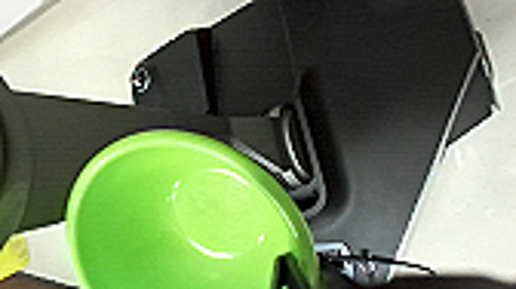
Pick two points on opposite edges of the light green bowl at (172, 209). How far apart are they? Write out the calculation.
Physical size ≈ 12.2 cm
Opposite edges: (69, 209), (299, 209)
Size in pixels = 299 - 69 = 230 px
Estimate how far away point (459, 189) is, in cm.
59.7
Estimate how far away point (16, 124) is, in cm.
14.8
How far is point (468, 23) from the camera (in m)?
0.341
